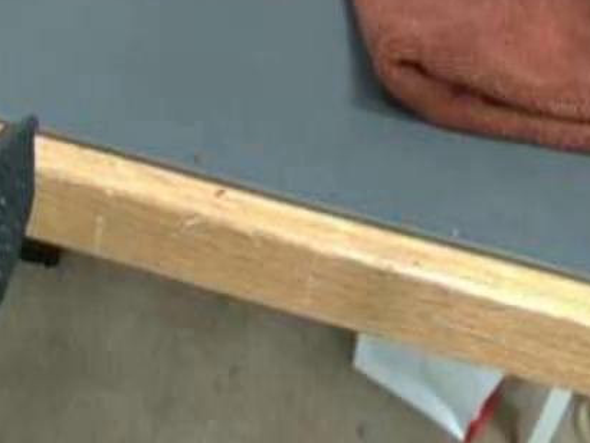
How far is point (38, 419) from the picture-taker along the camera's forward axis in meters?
1.083

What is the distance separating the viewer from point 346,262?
207mm

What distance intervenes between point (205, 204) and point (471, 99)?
0.101 metres

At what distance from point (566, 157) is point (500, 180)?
0.104 ft

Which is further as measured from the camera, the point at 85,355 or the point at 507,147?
the point at 85,355

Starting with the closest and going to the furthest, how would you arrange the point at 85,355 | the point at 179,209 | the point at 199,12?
the point at 179,209, the point at 199,12, the point at 85,355

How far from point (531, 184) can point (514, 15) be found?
5.4cm

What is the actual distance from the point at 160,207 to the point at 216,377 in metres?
0.990

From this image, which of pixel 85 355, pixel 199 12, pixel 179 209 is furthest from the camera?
pixel 85 355

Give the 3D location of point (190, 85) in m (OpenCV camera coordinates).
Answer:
(-0.036, -0.035, 0.241)

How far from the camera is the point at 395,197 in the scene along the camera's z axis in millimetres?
222

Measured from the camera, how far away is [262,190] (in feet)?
0.702

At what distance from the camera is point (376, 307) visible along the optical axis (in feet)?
0.700

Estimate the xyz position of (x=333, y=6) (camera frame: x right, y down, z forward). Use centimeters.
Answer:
(1.6, -6.8, 29.4)

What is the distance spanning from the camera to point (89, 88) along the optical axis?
23.1cm

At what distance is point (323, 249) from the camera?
0.206m

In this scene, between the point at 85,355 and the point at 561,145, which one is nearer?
the point at 561,145

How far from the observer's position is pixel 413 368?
46.37 inches

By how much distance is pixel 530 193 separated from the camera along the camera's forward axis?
0.234 metres

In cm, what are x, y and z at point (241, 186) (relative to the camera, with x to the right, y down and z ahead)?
(-1.6, -0.8, 21.4)

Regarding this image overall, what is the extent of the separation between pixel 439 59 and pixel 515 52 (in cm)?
3.5

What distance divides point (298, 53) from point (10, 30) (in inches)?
4.16

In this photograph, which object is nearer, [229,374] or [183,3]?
[183,3]
